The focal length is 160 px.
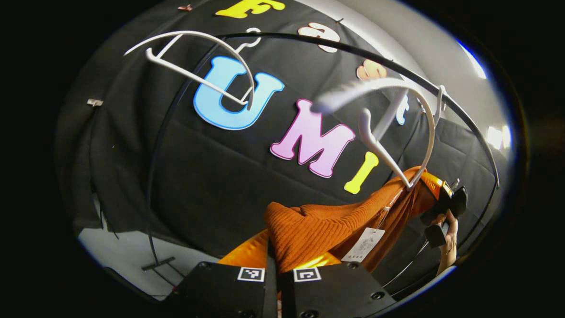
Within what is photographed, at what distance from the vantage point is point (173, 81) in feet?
1.462

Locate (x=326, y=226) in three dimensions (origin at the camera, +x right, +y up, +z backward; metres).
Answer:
(0.035, -0.060, -0.107)

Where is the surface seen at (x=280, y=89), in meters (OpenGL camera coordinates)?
(-0.006, 0.331, -0.577)

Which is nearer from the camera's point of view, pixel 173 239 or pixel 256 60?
pixel 256 60

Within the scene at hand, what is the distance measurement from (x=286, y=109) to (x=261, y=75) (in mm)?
200

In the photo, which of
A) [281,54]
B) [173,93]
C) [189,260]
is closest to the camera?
[173,93]

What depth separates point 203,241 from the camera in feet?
2.308

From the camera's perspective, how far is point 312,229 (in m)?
0.105

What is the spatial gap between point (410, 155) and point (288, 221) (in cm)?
125.2

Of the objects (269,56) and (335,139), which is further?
(335,139)

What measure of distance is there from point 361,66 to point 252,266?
102.5 cm

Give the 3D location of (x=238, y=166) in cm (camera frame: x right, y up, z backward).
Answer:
(-18.5, -3.8, -62.1)

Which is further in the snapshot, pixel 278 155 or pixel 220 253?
pixel 220 253

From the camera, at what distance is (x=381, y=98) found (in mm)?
739

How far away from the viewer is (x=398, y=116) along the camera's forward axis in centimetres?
80.0

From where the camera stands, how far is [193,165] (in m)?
0.567

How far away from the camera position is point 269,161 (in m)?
0.649

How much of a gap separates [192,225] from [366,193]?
1.109 m

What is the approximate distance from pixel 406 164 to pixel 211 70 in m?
1.391

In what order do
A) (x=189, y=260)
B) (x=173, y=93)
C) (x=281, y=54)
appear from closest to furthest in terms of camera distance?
(x=173, y=93) → (x=281, y=54) → (x=189, y=260)

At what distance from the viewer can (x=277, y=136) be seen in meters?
0.630

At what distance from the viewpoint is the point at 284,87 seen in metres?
0.587

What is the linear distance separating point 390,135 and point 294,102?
0.716 meters
